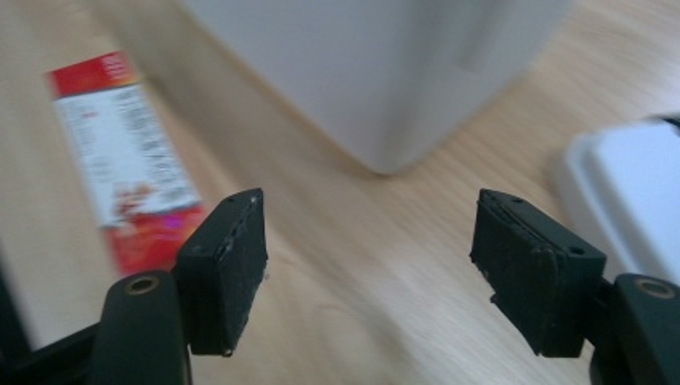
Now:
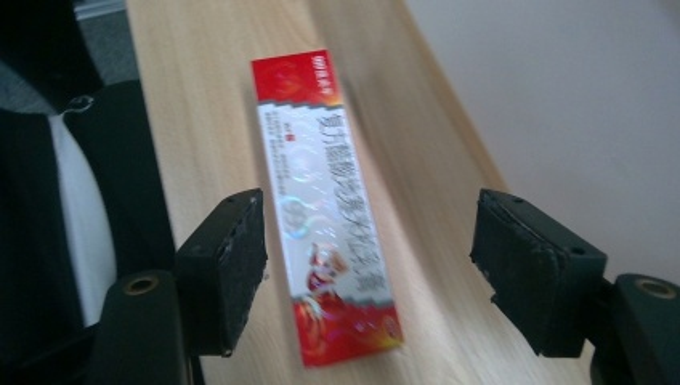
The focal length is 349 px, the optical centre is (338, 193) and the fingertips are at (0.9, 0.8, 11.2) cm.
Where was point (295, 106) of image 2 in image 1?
[91, 94]
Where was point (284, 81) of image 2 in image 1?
[79, 78]
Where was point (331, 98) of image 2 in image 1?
[123, 80]
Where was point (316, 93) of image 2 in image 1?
[109, 80]
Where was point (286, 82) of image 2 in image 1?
[80, 79]
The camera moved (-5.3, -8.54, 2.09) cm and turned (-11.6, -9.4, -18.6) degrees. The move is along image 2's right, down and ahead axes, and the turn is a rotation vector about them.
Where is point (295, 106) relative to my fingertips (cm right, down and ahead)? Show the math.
In image 1: (91, 94)
Lens distortion: small
Corrected for the turn = (91, 94) rotated by (11.6, 9.4, 18.6) degrees = (203, -42)
Shift in y = -42 − 106 = -148 px
Pixels from centre = -42 − 193 = -235 px
Depth = (focal length × move down − pixels from centre × move ahead) / shift = (349 × (-8.54) − (-235) × 2.09) / (-148) = (-2980.46 − (-491.15)) / (-148) = -2489.31 / (-148) = 16.8 cm
Right of the camera = (x − centre x) × depth / focal length = (295 − 338) × 16.8 / 349 = -2.1 cm
Down from the camera = (y − centre y) × depth / focal length = (106 − 193) × 16.8 / 349 = -4.2 cm
Offset = (right, down, depth) − fingertips = (-2.1, -4.2, 16.8) − (0.9, 0.8, 11.2) = (-3.0, -5.0, 5.6) cm
Would closing now pinch that exact spot? no
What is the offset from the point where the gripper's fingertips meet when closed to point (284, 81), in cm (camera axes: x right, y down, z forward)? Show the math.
In image 1: (79, 78)
Lens distortion: small
Corrected for the turn = (79, 78) rotated by (11.6, 9.4, 18.6) degrees = (195, -62)
Shift in y = -62 − 81 = -143 px
Pixels from centre = -62 − 193 = -255 px
Depth = (focal length × move down − pixels from centre × move ahead) / shift = (349 × (-8.54) − (-255) × 2.09) / (-143) = (-2980.46 − (-532.95)) / (-143) = -2447.51 / (-143) = 17.1 cm
Right of the camera = (x − centre x) × depth / focal length = (284 − 338) × 17.1 / 349 = -2.6 cm
Down from the camera = (y − centre y) × depth / focal length = (81 − 193) × 17.1 / 349 = -5.5 cm
Offset = (right, down, depth) − fingertips = (-2.6, -5.5, 17.1) − (0.9, 0.8, 11.2) = (-3.5, -6.3, 5.9) cm
Would closing now pinch that exact spot? no
